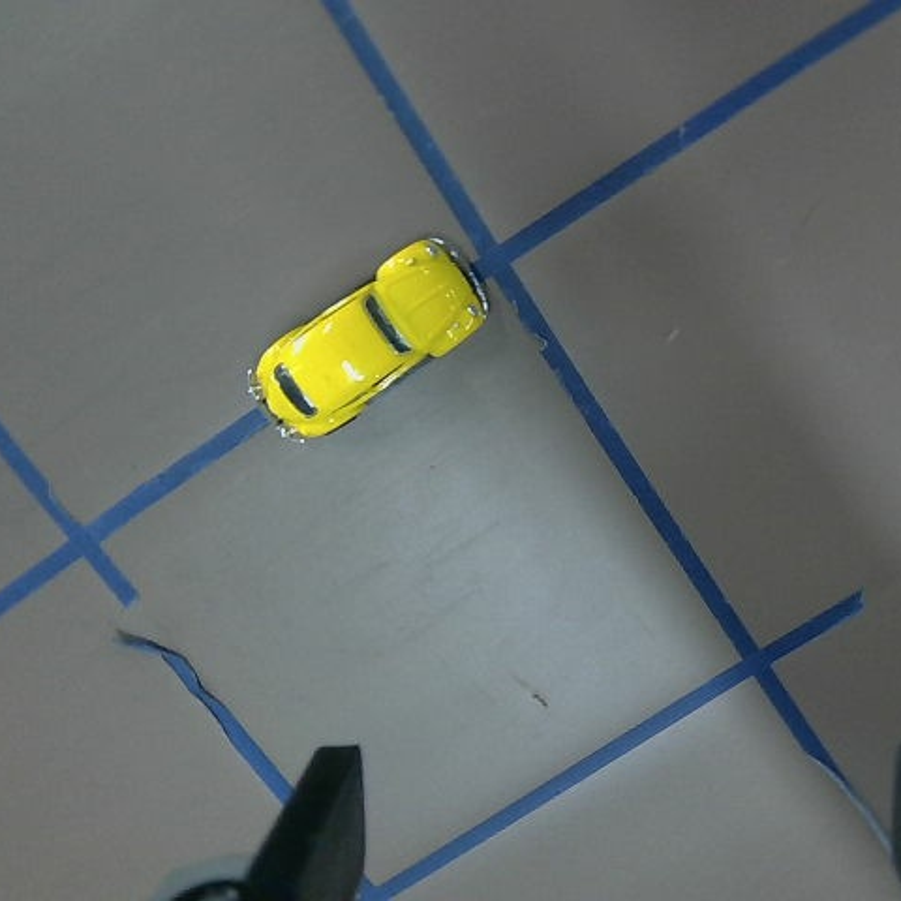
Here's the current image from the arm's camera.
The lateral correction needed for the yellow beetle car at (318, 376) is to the left.
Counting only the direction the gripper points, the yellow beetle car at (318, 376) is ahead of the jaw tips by 20.3 centimeters.
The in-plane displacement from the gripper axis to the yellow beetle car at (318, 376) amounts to 11.1 centimeters left and 6.7 centimeters up.
